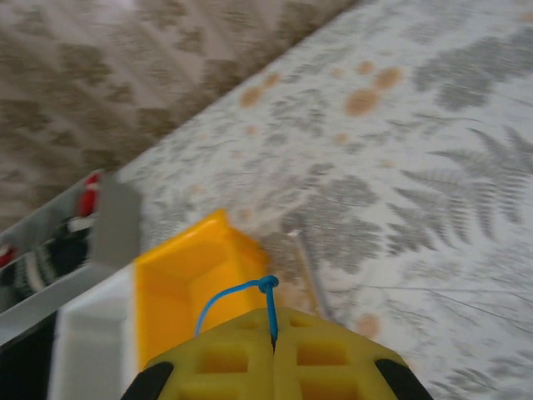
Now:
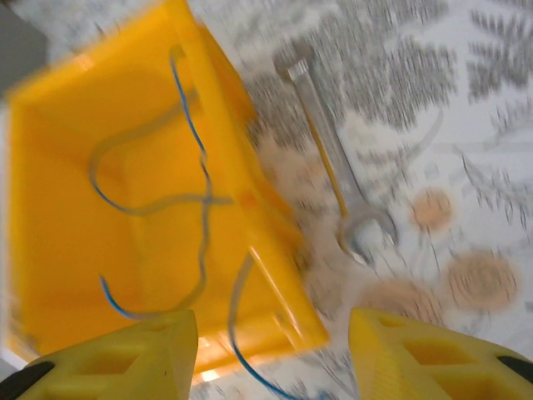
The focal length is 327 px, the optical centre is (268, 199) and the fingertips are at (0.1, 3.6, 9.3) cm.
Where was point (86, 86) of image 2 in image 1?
[173, 253]
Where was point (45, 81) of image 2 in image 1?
[154, 253]
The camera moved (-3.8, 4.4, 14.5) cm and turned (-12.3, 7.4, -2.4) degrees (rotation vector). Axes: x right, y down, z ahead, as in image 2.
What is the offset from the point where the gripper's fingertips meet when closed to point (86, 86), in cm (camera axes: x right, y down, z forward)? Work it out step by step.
Match in image 1: (173, 253)
Lens distortion: small
With the camera's turn undone = (173, 253) rotated by (12.3, -7.4, 2.4) degrees = (126, 178)
Parallax in y = 178 - 86 = 92 px
Pixels from centre = 178 - 199 = -21 px
Depth = (focal length · move down - pixels from centre · move ahead) / parallax = (327 · 4.4 - (-21) · 14.5) / 92 = (1438.8 - (-304.5)) / 92 = 1743.3 / 92 = 18.9 cm
Right of the camera ≈ -10.7 cm
Down from the camera ≈ -6.7 cm
Offset = (right, down, depth) - fingertips = (-10.7, -6.7, 18.9) - (0.1, 3.6, 9.3) = (-10.8, -10.3, 9.6) cm
Between the fingers? no
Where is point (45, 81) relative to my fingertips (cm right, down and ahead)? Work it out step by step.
Match in image 1: (154, 253)
Lens distortion: small
With the camera's turn undone = (154, 253) rotated by (12.3, -7.4, 2.4) degrees = (105, 177)
Parallax in y = 177 - 81 = 96 px
Pixels from centre = 177 - 199 = -22 px
Depth = (focal length · move down - pixels from centre · move ahead) / parallax = (327 · 4.4 - (-22) · 14.5) / 96 = (1438.8 - (-319)) / 96 = 1757.8 / 96 = 18.3 cm
Right of the camera ≈ -12.7 cm
Down from the camera ≈ -6.7 cm
Offset = (right, down, depth) - fingertips = (-12.7, -6.7, 18.3) - (0.1, 3.6, 9.3) = (-12.8, -10.3, 9.0) cm
Between the fingers? no
